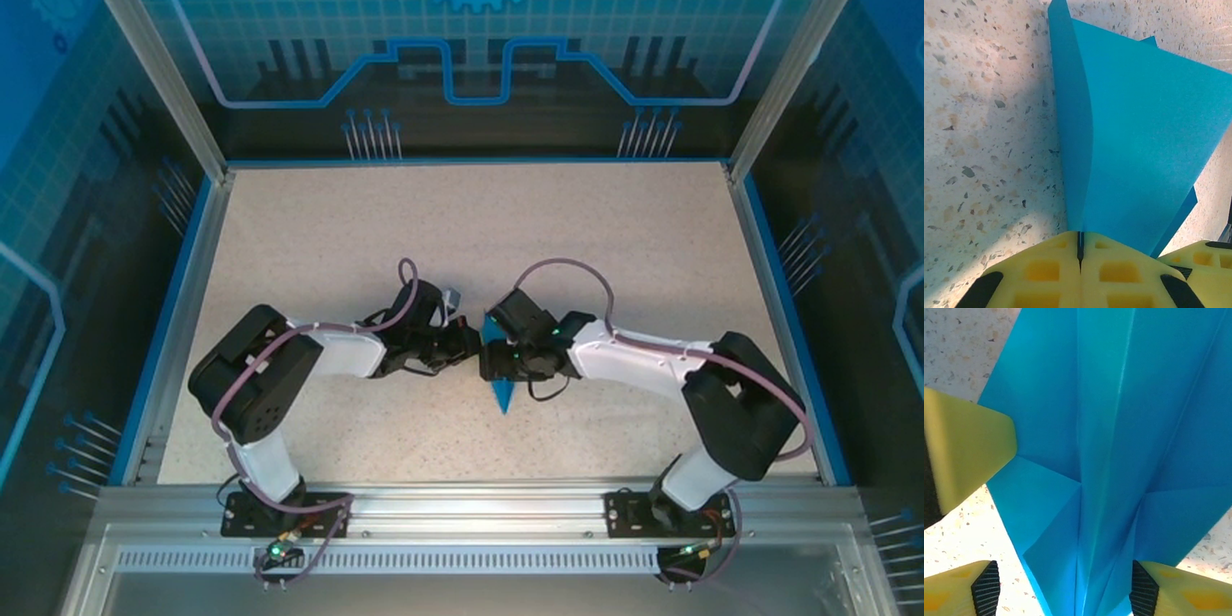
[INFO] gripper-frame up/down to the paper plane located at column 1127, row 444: Up: 1.8 in.
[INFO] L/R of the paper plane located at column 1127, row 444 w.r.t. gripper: Right.
